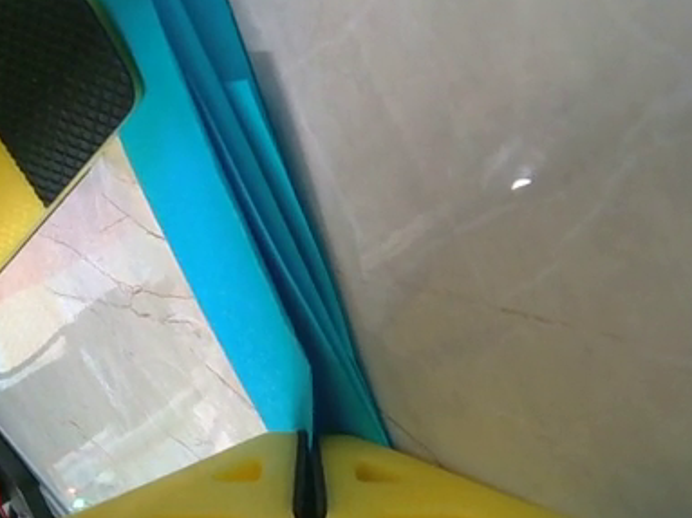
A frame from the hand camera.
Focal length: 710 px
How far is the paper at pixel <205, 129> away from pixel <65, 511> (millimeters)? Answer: 336 mm
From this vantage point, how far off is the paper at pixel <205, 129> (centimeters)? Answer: 7.7 cm
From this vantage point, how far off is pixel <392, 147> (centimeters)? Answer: 6.3 cm
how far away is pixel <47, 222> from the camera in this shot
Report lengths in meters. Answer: 0.151 m
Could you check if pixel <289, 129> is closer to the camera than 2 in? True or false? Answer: false
